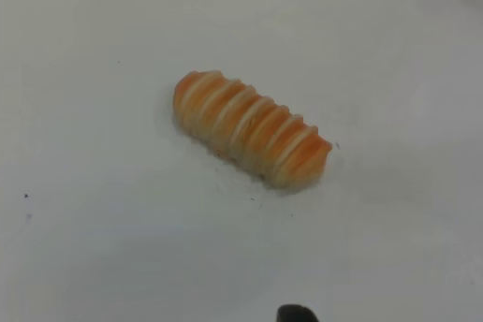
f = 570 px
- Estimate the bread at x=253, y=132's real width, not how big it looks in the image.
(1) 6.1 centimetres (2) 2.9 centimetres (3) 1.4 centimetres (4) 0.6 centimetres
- (1)
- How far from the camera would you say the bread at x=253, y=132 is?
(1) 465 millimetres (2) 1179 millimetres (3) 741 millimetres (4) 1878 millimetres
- (1)
